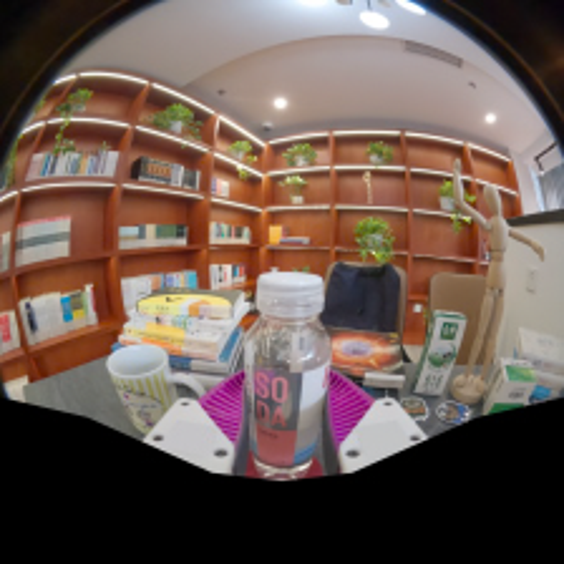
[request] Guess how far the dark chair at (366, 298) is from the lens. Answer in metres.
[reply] 0.84 meters
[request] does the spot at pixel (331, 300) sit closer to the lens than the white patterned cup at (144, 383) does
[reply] Nope
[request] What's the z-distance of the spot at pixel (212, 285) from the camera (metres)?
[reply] 1.98 meters
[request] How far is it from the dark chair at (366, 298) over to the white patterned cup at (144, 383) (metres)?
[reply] 0.82 meters
